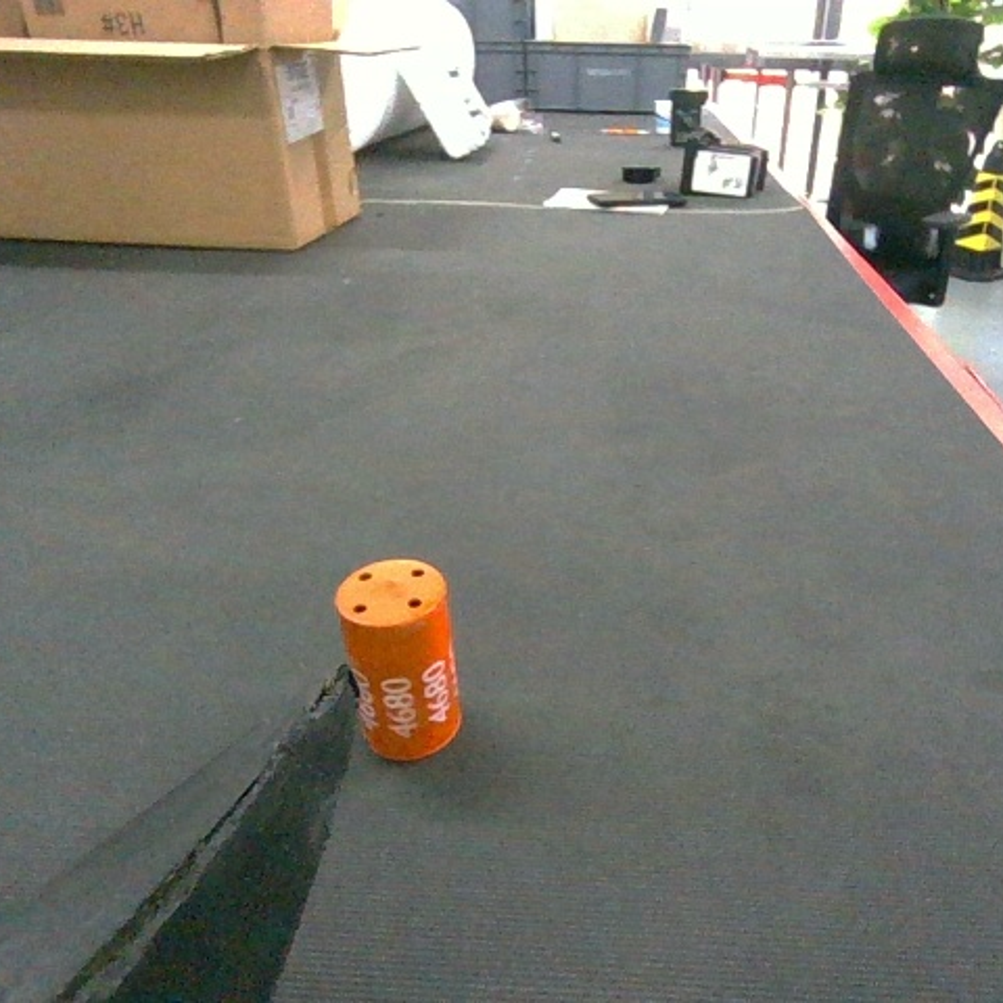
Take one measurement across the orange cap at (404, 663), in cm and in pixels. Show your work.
Real span ≈ 9.1 cm
Edges: (383, 560), (424, 756)
Span in pixels = √((424 − 383)² + (756 − 560)²) = 200 px
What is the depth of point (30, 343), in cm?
83.9
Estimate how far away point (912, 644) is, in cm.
45.7
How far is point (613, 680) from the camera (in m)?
0.426
